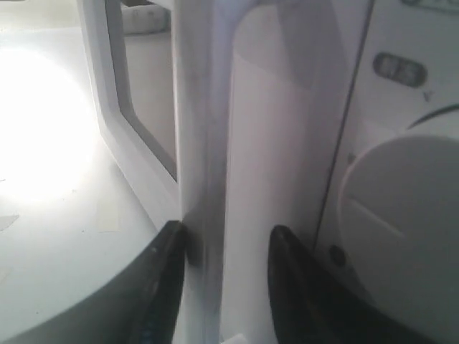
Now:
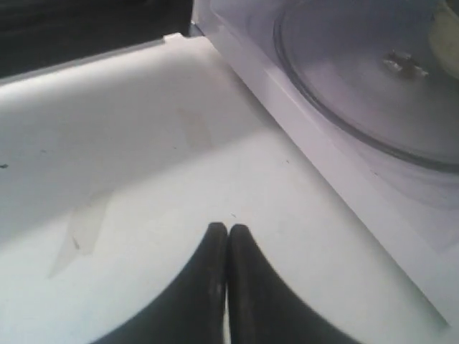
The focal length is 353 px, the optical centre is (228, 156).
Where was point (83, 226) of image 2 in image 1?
out of view
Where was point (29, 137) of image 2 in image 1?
out of view
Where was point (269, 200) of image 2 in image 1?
hidden
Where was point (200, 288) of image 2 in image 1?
on the gripper
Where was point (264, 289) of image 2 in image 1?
on the gripper
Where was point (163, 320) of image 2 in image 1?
on the gripper
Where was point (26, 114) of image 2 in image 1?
out of view
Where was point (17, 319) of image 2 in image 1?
out of view
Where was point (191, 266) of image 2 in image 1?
on the gripper
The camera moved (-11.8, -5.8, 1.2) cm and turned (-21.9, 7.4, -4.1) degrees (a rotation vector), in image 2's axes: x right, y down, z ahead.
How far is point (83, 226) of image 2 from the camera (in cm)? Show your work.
Same point in image 1: out of view, so can't triangulate
Estimated depth ≈ 24.1 cm
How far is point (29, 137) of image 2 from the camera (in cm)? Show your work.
Same point in image 1: out of view, so can't triangulate
Estimated depth ≈ 27.7 cm
